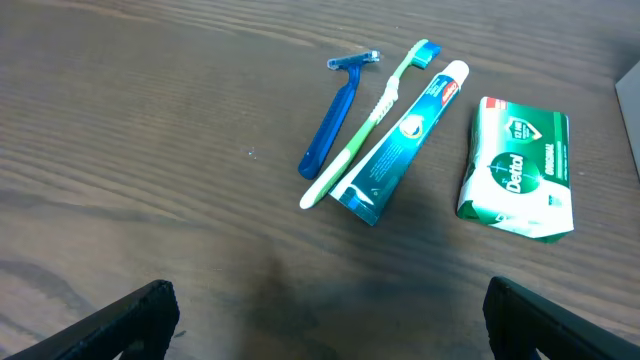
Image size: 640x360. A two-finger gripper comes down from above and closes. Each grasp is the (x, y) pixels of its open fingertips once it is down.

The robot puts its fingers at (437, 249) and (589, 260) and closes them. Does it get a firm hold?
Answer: No

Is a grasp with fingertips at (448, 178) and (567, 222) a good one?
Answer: Yes

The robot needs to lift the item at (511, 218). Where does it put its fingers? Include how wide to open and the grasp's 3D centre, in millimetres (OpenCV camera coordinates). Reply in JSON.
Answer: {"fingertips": [[438, 162], [573, 183]], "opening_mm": 86, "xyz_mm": [119, -5, 211]}

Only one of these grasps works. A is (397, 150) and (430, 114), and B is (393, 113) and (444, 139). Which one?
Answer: B

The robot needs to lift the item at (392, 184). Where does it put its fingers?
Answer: [[387, 118], [439, 150]]

